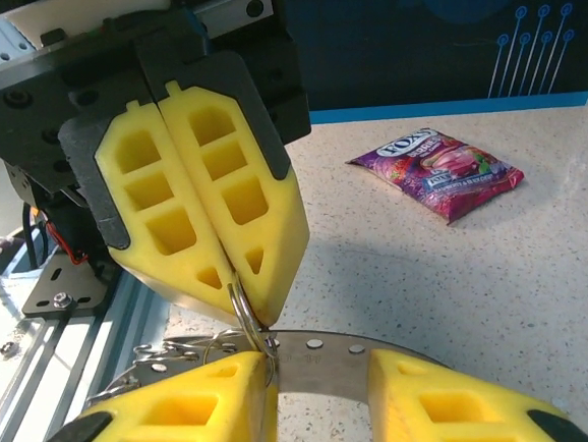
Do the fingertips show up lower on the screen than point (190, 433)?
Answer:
No.
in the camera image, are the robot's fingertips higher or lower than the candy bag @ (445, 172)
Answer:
The robot's fingertips are lower in the camera image.
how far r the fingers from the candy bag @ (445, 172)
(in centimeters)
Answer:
That's about 38.8cm.
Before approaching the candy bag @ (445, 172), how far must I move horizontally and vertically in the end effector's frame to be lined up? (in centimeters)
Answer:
Go 14.7cm right and 7.3cm down.
